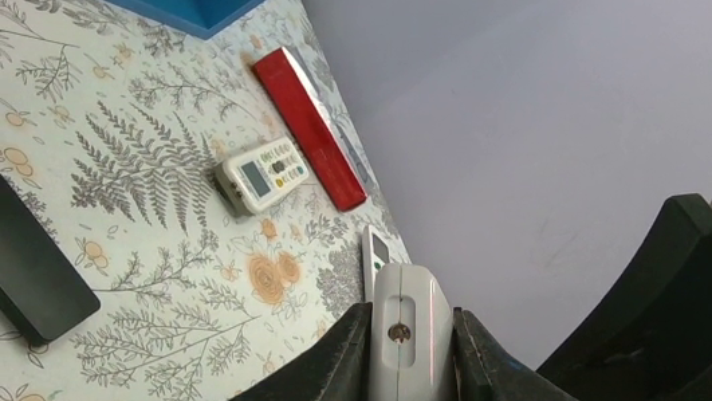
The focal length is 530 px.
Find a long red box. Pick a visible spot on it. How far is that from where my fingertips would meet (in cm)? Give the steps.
Where the fingertips would meet: at (413, 320), depth ≈ 14.9 cm
Long red box: at (310, 130), depth ≈ 57.9 cm
Ahead = object depth - fingertip depth = 57.9 - 14.9 = 43.0 cm
Right of the fingertips ≈ -11.8 cm
Down from the fingertips ≈ -15.7 cm
Total distance = sqrt(ahead^2 + right^2 + down^2) = sqrt(43.0^2 + (-11.8)^2 + (-15.7)^2) = 47.3 cm
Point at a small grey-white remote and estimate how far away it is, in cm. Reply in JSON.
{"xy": [262, 177], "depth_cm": 44.7}
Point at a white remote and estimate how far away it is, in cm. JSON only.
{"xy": [409, 393], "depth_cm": 11.4}
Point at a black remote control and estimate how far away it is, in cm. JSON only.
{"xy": [32, 272], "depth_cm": 24.3}
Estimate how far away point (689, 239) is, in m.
0.15
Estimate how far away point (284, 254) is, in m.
0.47
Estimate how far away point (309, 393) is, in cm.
8.5
